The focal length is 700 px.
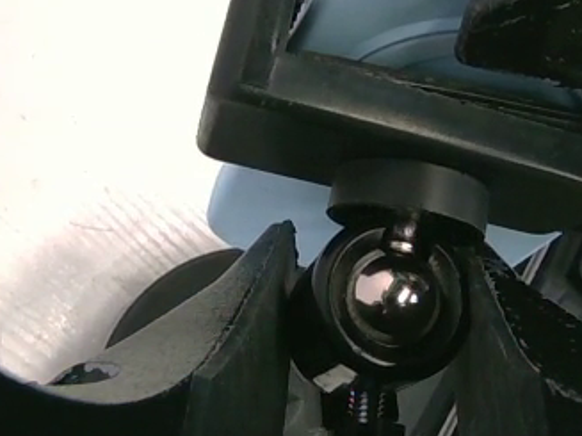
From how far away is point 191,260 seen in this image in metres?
0.293

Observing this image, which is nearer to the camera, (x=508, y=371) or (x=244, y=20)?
(x=508, y=371)

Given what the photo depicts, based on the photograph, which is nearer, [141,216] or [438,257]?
[438,257]

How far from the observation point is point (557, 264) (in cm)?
35.0

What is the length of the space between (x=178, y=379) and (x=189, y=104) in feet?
0.831

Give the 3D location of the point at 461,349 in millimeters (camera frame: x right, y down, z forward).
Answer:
(28, 22, 115)

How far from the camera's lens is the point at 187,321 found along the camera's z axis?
97mm

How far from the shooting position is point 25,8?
30.0 centimetres

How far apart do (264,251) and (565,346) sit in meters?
0.060

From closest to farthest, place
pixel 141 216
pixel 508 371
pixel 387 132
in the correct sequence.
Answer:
pixel 508 371 → pixel 387 132 → pixel 141 216

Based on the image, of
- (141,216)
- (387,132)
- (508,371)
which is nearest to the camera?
(508,371)

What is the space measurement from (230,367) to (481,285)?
0.140 feet

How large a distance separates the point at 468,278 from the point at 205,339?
0.153ft

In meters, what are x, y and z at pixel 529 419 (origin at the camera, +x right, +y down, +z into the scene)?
(0.023, 0.019, 0.065)

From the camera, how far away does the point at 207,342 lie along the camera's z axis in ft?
0.293

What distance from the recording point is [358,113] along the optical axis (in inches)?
3.98

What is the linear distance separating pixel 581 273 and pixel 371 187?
27.5cm

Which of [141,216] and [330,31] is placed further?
[141,216]

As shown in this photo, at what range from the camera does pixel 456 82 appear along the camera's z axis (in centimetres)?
10.9

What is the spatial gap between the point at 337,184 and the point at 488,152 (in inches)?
1.04

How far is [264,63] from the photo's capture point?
0.104 m

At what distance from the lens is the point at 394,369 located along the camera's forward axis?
112mm

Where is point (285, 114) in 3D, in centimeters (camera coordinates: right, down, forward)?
(-0.1, -1.5, 10.3)
